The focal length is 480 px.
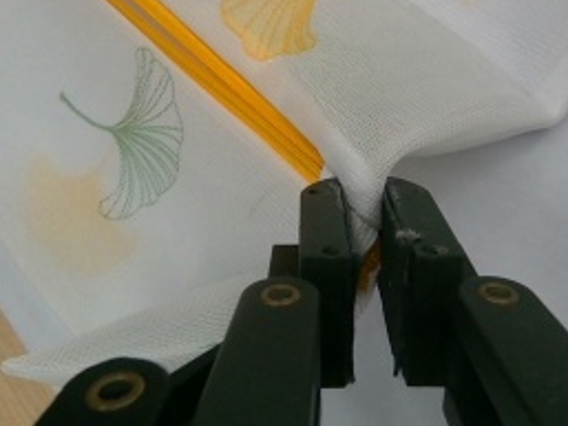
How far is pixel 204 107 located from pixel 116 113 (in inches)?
1.40

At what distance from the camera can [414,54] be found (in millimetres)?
128

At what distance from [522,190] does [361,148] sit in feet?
0.15

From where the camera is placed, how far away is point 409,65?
12.7cm

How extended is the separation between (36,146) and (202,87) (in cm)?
7.2

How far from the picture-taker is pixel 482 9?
0.13 m

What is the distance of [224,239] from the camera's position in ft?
0.50

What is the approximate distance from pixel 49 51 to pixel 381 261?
16.6 cm

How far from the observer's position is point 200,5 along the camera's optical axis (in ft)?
0.55

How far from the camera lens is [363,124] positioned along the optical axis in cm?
11.7

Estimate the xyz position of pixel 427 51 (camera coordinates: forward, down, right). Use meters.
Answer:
(0.127, -0.044, 0.039)

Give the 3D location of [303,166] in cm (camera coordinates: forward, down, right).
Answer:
(13.9, -1.3, 0.6)

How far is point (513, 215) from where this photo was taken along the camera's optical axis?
12.1 cm

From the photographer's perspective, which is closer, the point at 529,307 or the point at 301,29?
the point at 529,307

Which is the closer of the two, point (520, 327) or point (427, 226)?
point (520, 327)

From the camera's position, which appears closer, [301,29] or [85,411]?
[85,411]

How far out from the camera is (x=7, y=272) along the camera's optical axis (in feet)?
0.61

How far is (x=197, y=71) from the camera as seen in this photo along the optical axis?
0.17 meters

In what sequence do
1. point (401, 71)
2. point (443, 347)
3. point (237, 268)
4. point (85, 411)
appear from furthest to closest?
1. point (237, 268)
2. point (401, 71)
3. point (443, 347)
4. point (85, 411)

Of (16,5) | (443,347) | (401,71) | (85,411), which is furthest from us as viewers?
(16,5)

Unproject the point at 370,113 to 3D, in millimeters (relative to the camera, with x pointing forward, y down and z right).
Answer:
(120, -25, 22)

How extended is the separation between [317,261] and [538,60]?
9.5 cm
